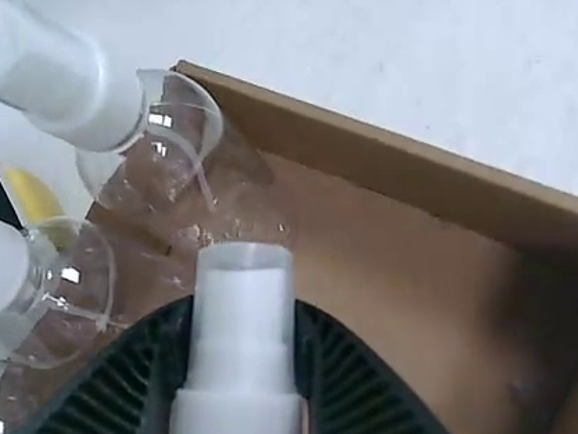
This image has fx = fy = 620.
camera range to the surface at (312, 296)	237 mm.
distance from camera to the box at (433, 293)	226 mm.
camera range to the surface at (530, 334)	213 mm.
the surface at (557, 298) distance from lens	215 mm.
farther object (the surface at (372, 57) | the surface at (489, 204))	The surface at (372, 57).
viewer distance to the surface at (566, 107)	237 mm.
